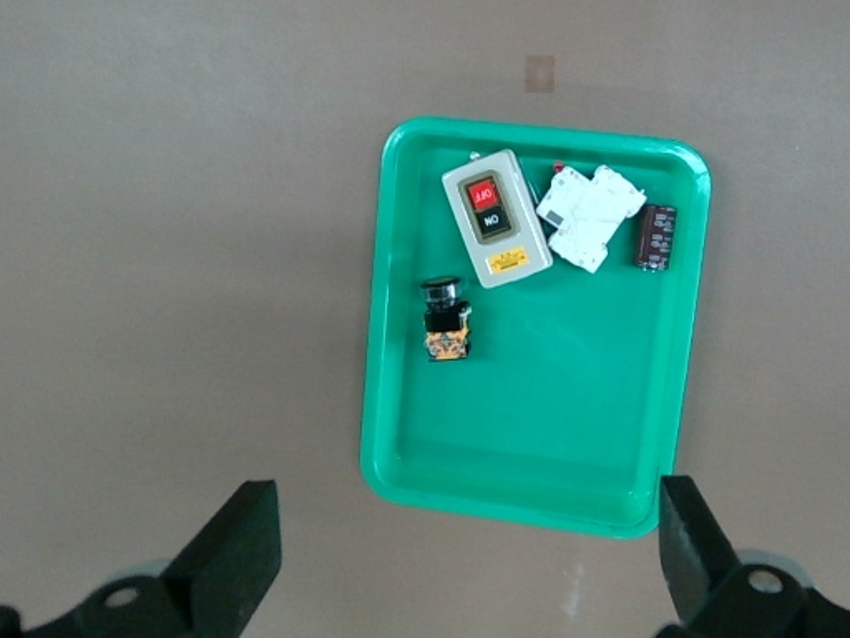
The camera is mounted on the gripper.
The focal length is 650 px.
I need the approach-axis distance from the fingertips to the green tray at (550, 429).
0.385 m
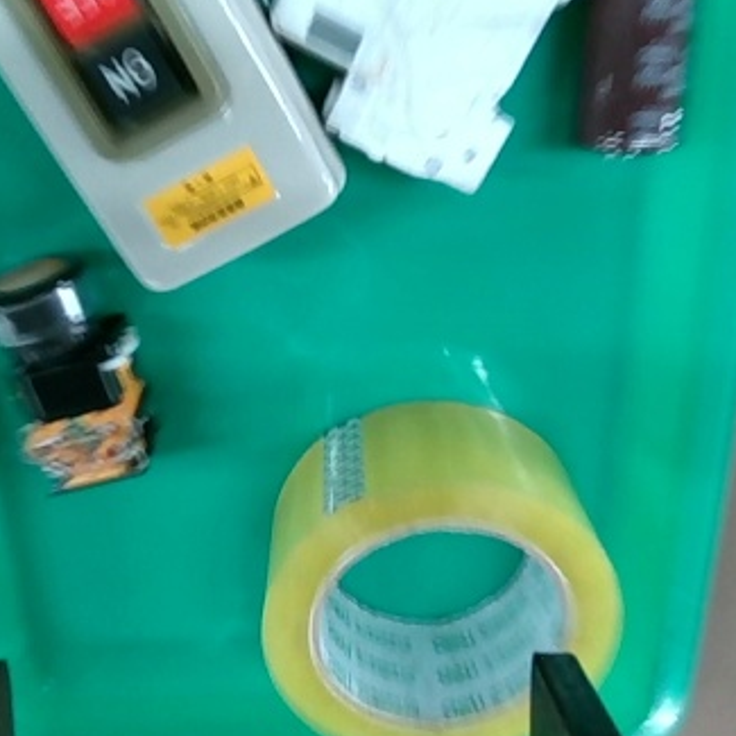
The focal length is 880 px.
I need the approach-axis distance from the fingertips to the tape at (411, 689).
0.129 m
